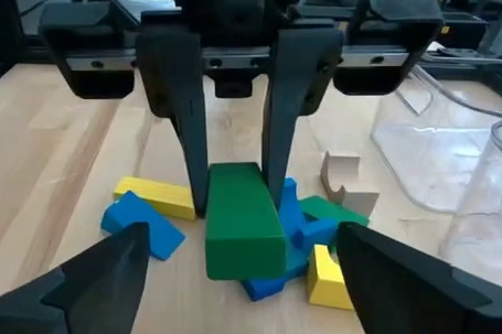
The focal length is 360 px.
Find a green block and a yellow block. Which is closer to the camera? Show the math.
Green block: pixel (245, 237), depth ≈ 10.8 cm
Yellow block: pixel (329, 294), depth ≈ 23.5 cm
Depths: 10.8 < 23.5
Closer: green block
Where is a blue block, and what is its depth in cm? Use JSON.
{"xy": [130, 211], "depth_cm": 28.0}
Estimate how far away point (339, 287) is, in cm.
22.9
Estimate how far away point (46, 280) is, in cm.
6.8
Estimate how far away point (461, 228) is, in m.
0.303
